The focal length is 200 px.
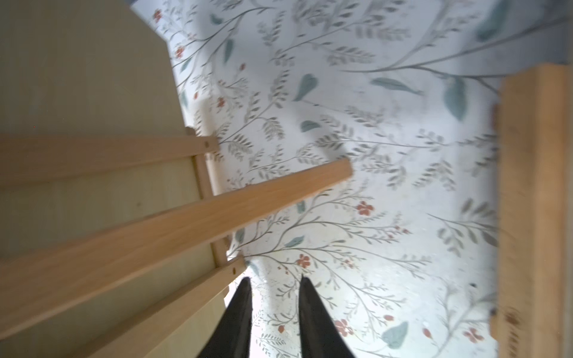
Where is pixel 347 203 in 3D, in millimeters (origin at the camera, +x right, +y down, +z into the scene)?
(71, 26, 205)

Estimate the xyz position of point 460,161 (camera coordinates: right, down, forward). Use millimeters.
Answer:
(148, -11, 162)

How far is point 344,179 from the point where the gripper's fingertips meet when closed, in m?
0.119

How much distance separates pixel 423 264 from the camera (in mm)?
181

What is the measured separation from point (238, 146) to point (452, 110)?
21.7cm

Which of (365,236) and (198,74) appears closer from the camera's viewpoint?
(365,236)

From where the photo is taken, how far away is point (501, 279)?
12.0 centimetres

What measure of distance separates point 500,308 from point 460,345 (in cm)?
8.6

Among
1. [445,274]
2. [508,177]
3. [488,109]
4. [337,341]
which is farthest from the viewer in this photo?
[445,274]

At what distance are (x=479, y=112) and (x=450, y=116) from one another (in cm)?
1.8

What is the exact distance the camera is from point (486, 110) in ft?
0.502

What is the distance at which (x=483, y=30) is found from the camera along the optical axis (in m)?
0.150

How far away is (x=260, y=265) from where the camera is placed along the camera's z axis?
26.1 centimetres

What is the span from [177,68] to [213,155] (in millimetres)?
137

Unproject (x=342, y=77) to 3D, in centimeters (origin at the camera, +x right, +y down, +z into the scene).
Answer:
(6.3, -8.9, 19.6)

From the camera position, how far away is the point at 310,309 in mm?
79

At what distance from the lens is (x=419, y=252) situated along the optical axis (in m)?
0.181

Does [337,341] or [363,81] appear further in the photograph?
[363,81]

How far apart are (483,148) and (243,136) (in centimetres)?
22.9

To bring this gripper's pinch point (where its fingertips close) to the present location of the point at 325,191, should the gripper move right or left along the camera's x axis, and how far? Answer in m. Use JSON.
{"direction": "right", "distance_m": 0.050}

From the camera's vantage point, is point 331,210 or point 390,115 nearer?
point 390,115

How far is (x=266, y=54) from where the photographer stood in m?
0.231

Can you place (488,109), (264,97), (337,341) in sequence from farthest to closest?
(264,97) → (488,109) → (337,341)

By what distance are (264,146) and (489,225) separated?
21.3cm

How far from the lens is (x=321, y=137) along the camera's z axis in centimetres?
21.0

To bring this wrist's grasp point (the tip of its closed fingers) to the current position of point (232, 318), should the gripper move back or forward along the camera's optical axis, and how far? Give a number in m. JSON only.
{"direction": "back", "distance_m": 0.025}

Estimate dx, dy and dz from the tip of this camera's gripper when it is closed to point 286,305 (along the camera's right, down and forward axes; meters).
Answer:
(0.011, 0.098, 0.152)
